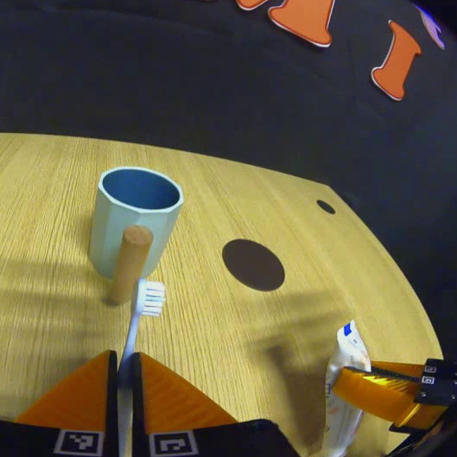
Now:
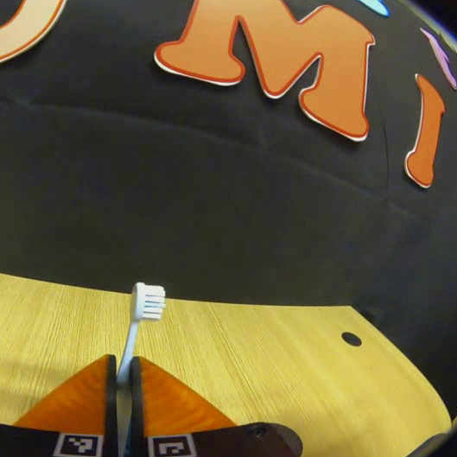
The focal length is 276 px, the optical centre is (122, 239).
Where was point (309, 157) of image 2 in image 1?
[280, 53]
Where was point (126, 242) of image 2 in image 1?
[129, 105]
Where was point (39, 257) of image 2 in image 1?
[59, 121]
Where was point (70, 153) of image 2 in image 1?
[85, 41]
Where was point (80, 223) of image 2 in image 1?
[93, 91]
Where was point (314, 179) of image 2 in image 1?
[284, 70]
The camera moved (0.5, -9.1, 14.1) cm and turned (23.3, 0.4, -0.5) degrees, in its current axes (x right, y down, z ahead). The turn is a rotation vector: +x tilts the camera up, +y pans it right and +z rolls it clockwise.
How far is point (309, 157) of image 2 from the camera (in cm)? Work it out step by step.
Match in image 1: (280, 53)
Lens distortion: too large to triangulate
Estimated depth ~ 37.5 cm
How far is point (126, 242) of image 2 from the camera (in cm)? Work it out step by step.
Match in image 1: (129, 105)
Lens distortion: too large to triangulate
Estimated depth ~ 45.0 cm
